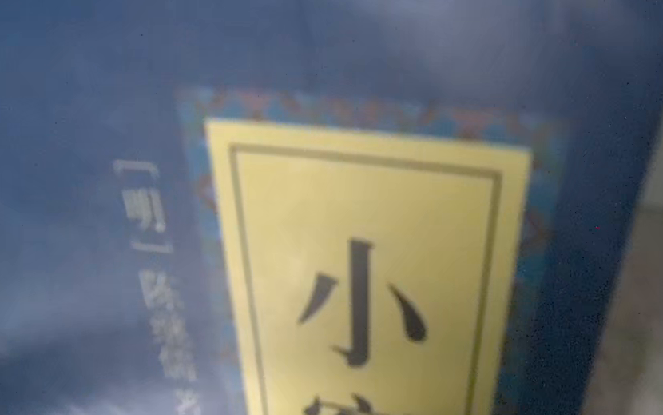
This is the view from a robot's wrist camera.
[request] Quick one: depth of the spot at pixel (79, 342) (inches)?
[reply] It's roughly 2.8 inches from the lens.
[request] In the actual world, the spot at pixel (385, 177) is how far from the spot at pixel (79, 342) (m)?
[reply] Around 0.045 meters, point to point.
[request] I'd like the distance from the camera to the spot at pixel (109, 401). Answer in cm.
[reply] Looks like 7.4 centimeters.
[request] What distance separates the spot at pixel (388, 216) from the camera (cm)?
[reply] The camera is 5.9 centimeters from the spot at pixel (388, 216).
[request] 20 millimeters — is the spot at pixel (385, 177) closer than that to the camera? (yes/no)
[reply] no
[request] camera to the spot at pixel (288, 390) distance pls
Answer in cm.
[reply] Around 6.9 centimeters.
